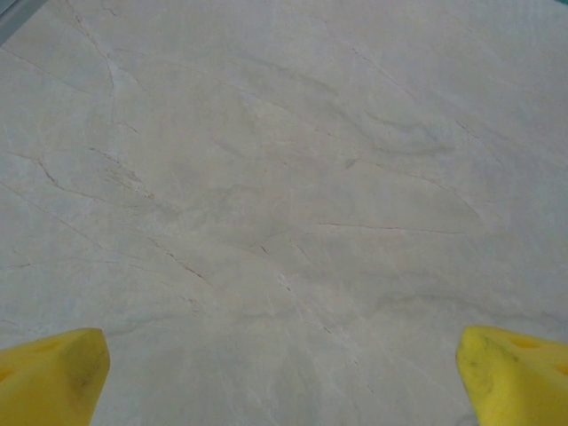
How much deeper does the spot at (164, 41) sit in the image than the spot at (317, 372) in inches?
The depth offset of the spot at (164, 41) relative to the spot at (317, 372) is 2.8 inches.
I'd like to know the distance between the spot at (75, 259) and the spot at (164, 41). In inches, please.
The spot at (75, 259) and the spot at (164, 41) sit about 6.8 inches from each other.
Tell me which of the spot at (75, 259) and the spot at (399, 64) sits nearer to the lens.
Of the spot at (399, 64) and the spot at (75, 259), the one nearer the lens is the spot at (75, 259).
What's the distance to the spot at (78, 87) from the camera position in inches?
The spot at (78, 87) lies at roughly 9.3 inches from the camera.
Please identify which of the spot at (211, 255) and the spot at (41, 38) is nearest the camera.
Of the spot at (211, 255) and the spot at (41, 38), the shallower in depth is the spot at (211, 255).
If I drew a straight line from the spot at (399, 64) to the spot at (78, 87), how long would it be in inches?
The direct distance between the spot at (399, 64) and the spot at (78, 87) works out to 9.7 inches.
